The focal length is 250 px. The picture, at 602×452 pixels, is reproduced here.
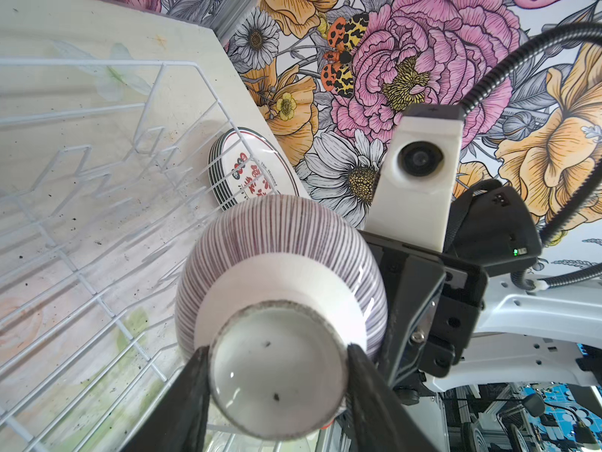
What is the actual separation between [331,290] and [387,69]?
0.606m

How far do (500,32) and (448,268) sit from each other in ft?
1.825

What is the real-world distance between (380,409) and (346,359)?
0.069ft

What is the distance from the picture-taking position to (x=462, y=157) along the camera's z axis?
1.971 ft

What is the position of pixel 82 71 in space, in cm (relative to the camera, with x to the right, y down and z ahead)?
(-27.6, -18.2, 29.1)

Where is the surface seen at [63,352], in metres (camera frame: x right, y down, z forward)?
(-0.202, 0.100, 0.201)

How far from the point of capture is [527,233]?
0.202m

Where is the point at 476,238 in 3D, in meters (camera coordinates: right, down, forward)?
(0.138, 0.009, 0.216)

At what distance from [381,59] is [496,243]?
0.500 metres

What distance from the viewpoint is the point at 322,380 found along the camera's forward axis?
0.093 meters

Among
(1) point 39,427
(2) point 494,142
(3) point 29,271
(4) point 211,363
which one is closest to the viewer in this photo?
(4) point 211,363

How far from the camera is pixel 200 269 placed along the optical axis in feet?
0.355

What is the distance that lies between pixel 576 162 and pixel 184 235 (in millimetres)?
738

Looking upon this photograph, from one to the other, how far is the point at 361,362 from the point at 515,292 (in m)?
0.285

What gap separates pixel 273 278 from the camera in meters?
0.098

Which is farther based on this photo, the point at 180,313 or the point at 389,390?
the point at 180,313

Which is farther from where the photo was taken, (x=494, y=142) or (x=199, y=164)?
(x=494, y=142)

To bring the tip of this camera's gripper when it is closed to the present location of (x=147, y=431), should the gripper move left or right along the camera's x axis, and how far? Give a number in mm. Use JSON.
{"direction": "left", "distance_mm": 27}

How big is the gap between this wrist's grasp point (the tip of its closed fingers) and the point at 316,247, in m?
0.045

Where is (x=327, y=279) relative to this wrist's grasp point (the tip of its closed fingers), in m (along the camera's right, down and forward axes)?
(0.020, -0.028, 0.010)

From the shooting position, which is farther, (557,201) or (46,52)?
(557,201)

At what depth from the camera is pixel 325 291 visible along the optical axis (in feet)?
0.333

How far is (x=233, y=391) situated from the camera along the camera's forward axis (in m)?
0.089

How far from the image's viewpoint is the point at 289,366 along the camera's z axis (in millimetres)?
93

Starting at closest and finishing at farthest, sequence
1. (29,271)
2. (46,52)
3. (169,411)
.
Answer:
(169,411)
(29,271)
(46,52)

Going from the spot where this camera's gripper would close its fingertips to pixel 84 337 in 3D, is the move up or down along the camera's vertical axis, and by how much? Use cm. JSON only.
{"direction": "down", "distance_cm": 4.6}

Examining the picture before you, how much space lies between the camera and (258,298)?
0.093 m
